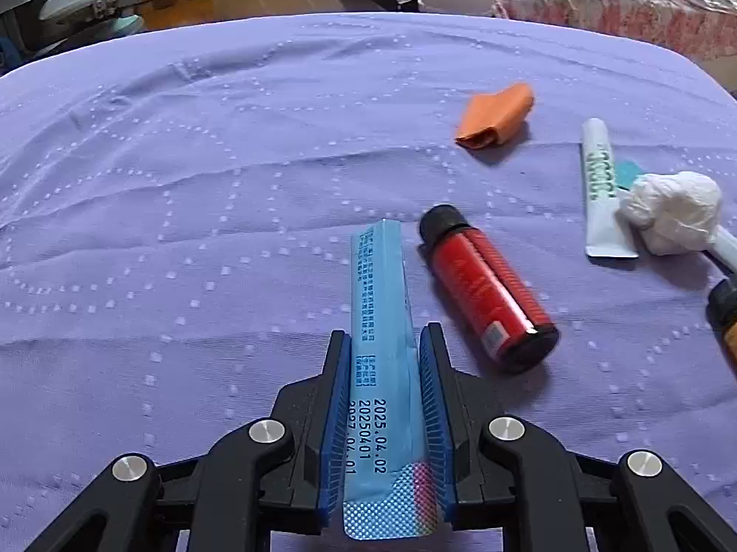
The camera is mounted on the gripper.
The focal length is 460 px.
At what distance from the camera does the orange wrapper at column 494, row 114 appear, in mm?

234

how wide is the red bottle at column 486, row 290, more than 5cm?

Nope.

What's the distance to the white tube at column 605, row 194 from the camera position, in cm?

19.9

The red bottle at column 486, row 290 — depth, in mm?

148

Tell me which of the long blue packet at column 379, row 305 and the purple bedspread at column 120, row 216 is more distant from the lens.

purple bedspread

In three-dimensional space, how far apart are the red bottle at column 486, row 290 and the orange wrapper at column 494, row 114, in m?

0.122

